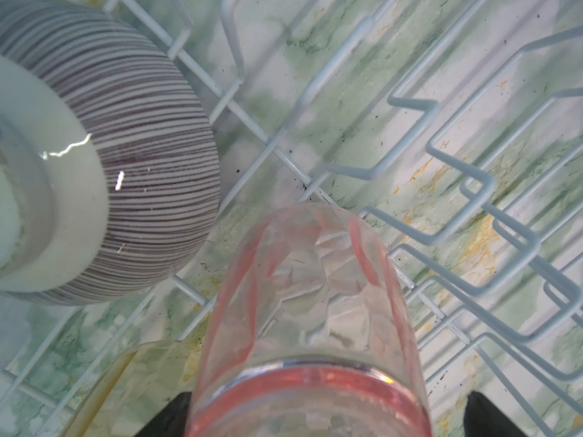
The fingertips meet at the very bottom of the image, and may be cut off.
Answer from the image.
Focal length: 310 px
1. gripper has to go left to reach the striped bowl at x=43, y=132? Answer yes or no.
yes
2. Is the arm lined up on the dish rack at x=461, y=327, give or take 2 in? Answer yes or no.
no
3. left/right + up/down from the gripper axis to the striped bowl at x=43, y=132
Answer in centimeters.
left 7.9 cm, up 7.3 cm
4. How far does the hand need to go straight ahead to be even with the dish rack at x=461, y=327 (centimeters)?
9.2 cm
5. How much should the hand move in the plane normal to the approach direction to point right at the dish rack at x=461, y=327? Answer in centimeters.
right 9.0 cm, down 5.5 cm
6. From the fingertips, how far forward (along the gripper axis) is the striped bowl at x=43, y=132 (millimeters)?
28 mm
